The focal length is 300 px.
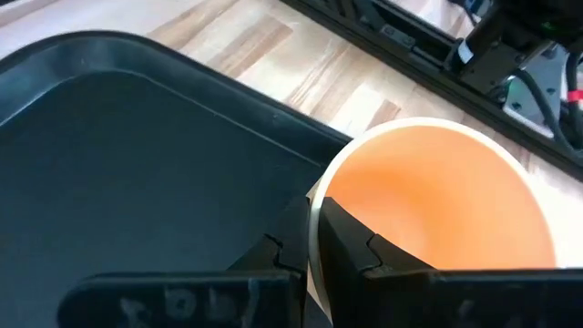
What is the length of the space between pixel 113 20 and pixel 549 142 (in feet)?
1.317

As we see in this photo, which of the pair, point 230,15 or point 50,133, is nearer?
point 50,133

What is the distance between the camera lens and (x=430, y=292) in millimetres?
36

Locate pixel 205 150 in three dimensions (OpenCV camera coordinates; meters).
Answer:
(-0.060, -0.009, 0.210)

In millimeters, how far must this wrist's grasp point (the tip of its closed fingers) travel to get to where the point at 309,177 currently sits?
107

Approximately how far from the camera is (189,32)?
268mm

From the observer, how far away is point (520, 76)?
24.3cm

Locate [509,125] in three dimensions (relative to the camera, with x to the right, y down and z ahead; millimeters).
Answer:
(203, -35, 271)

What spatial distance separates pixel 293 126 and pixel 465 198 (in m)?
0.123

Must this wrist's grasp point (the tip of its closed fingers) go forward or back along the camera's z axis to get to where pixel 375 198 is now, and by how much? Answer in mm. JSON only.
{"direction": "forward", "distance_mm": 37}

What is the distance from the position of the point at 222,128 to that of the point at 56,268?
12.8 cm

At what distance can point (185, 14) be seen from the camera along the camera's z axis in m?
0.279

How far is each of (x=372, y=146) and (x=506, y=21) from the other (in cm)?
20.9

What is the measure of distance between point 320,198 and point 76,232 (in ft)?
0.502

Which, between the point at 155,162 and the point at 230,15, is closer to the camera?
the point at 155,162

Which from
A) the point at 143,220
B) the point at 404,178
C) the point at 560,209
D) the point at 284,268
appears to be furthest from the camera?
the point at 560,209

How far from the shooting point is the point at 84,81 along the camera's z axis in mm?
219

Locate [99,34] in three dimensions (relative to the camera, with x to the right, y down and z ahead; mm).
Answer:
(-141, -96, 218)

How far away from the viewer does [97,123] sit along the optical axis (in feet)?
0.670

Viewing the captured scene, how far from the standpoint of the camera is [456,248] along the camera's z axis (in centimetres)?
13.3

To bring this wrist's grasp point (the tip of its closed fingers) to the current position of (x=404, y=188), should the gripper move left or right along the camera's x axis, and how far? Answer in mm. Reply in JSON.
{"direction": "right", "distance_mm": 45}

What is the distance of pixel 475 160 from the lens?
0.118 meters

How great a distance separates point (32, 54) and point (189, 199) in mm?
145

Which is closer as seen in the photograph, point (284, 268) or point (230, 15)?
point (284, 268)

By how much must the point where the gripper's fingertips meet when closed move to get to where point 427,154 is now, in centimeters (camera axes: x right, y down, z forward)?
(4.8, -2.2, 1.6)

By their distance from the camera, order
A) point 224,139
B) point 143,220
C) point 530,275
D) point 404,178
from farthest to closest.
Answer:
1. point 224,139
2. point 143,220
3. point 404,178
4. point 530,275

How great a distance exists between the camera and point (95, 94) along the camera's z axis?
0.215 metres
